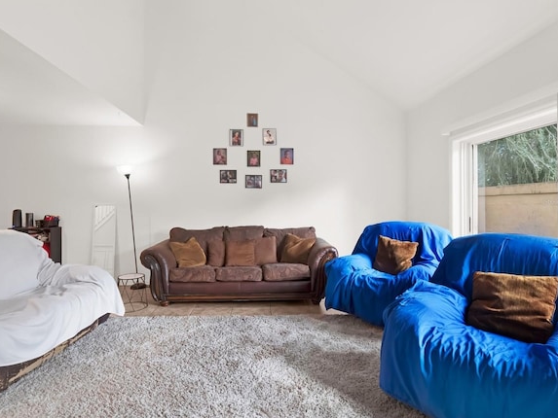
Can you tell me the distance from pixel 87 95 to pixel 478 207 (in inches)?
177

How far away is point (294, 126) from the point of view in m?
5.17

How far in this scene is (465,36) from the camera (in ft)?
10.6

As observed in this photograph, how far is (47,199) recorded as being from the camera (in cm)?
499

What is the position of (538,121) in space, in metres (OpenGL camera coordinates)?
(2.27, 0.77, -3.14)

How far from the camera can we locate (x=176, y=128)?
5.05 meters

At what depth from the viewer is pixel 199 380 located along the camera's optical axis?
7.15 feet

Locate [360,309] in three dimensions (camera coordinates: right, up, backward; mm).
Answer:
(719, -887, -3145)

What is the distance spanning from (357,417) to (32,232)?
4.95m

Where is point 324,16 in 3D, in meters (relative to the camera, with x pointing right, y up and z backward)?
(0.54, 2.28, -4.12)

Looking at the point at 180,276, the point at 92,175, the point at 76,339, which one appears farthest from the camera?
the point at 92,175

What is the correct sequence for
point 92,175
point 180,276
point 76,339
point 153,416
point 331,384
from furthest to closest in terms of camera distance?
point 92,175 → point 180,276 → point 76,339 → point 331,384 → point 153,416

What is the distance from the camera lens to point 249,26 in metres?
5.09

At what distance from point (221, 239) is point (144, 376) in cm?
251

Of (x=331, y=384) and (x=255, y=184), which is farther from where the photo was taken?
(x=255, y=184)

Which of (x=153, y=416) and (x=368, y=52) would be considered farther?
(x=368, y=52)

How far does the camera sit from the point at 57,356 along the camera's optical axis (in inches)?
98.7

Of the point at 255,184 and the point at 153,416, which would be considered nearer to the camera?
the point at 153,416

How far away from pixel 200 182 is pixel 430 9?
346cm

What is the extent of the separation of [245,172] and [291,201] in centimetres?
80

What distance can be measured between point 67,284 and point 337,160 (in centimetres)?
379

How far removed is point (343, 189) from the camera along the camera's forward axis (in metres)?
5.26

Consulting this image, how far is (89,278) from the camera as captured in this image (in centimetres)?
286
